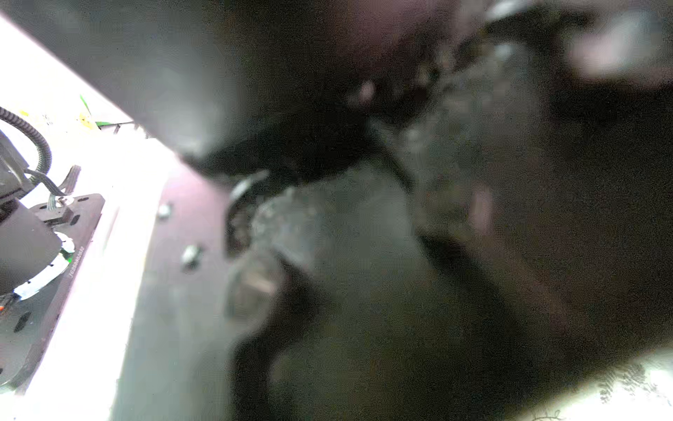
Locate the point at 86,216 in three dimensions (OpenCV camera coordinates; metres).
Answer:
(-0.280, 0.013, 0.268)

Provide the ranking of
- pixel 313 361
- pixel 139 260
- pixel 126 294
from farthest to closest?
1. pixel 139 260
2. pixel 126 294
3. pixel 313 361

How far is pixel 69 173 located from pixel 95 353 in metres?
0.269

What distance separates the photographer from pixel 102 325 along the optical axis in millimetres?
194

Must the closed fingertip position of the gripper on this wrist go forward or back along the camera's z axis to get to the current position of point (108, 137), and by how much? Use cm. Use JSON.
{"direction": "forward", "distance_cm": 31.5}

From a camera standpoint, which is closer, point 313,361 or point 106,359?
point 313,361

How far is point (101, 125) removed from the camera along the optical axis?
1.409ft

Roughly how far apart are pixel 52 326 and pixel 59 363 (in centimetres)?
3.5

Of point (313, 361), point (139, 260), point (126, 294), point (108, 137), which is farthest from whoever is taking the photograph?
point (108, 137)

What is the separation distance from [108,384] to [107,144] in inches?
14.85

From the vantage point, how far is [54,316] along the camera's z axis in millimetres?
195

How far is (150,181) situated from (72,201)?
0.078 metres

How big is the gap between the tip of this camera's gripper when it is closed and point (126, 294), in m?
0.221

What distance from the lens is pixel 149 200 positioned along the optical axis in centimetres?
30.1

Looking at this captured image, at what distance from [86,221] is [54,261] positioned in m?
0.057

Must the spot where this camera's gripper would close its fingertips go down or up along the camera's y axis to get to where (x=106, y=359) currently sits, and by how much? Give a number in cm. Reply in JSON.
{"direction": "down", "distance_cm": 5.9}

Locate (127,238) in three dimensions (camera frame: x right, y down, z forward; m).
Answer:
(-0.224, 0.034, 0.258)

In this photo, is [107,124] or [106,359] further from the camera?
[107,124]

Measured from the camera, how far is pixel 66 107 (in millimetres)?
360

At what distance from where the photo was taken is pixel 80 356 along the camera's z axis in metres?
0.178

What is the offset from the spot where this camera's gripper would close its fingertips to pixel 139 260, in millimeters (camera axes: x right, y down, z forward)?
(-195, 3, 145)

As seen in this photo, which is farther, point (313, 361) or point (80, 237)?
point (80, 237)

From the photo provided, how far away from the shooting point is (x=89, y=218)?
0.877 feet

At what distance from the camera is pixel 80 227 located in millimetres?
256

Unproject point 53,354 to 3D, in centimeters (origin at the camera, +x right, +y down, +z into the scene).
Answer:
(-21.1, 10.6, 17.8)

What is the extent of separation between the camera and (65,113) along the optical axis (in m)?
0.361
